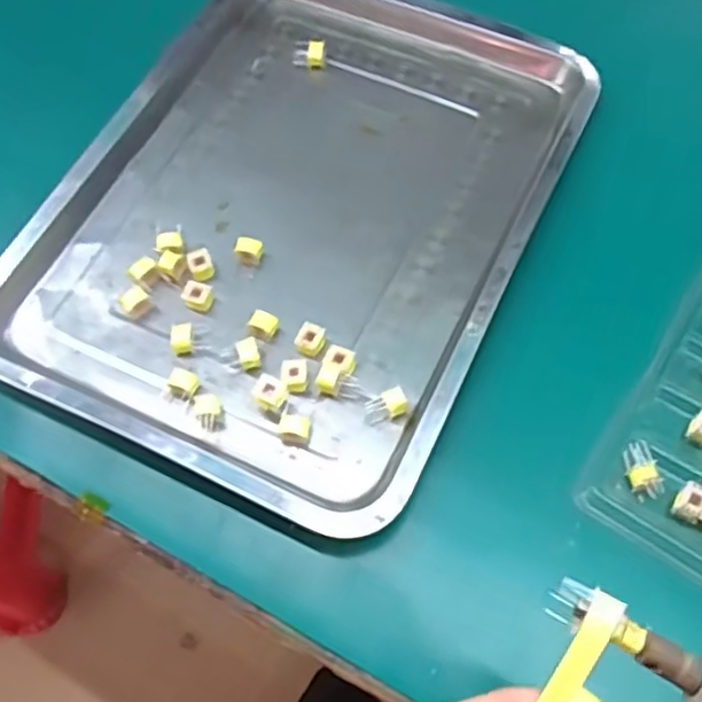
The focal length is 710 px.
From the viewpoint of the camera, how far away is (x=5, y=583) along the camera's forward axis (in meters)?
0.961

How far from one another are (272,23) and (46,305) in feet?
0.914

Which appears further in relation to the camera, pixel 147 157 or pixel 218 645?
pixel 218 645

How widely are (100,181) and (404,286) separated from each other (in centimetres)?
21.6

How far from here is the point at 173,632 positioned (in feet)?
3.345

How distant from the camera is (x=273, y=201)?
0.480 metres

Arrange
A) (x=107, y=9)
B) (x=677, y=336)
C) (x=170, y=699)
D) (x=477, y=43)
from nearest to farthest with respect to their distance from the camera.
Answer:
(x=677, y=336) → (x=477, y=43) → (x=170, y=699) → (x=107, y=9)

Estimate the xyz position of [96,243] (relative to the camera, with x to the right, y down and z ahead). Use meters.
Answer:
(-0.167, -0.071, 0.464)

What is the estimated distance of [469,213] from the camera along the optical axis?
1.535 feet

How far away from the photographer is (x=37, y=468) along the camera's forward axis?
0.399m

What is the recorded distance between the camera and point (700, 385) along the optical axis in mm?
409

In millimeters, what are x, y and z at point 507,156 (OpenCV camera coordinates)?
(107, -133, 487)

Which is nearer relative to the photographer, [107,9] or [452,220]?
[452,220]

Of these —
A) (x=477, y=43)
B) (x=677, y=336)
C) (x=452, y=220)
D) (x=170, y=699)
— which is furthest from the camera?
(x=170, y=699)

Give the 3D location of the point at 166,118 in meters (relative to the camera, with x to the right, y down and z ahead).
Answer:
(-0.130, -0.164, 0.500)

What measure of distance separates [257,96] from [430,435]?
0.962 feet

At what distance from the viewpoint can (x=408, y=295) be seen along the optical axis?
442mm

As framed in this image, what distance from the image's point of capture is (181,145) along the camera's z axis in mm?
494

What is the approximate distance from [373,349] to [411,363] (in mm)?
24

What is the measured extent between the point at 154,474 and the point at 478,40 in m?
0.386

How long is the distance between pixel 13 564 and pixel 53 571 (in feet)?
0.198

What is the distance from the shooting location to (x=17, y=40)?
1176 millimetres

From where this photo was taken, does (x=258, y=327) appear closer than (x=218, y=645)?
Yes
